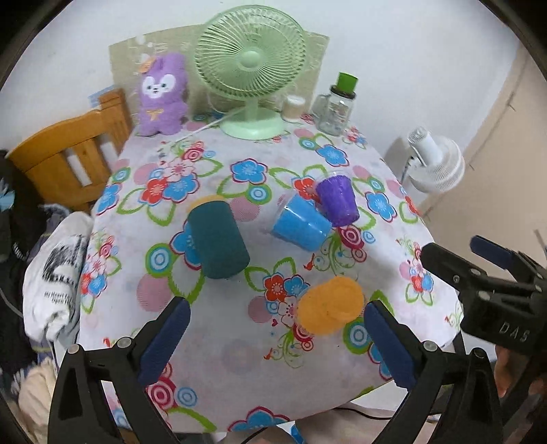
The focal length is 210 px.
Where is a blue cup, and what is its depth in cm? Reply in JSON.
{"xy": [301, 227], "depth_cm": 29.2}
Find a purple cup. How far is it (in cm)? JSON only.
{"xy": [337, 199], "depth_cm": 33.0}
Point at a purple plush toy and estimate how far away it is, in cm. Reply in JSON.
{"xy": [162, 97], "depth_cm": 36.9}
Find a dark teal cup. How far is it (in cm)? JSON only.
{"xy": [217, 238], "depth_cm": 26.2}
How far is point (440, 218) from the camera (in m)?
1.114
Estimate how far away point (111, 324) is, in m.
0.219
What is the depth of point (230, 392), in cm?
20.9
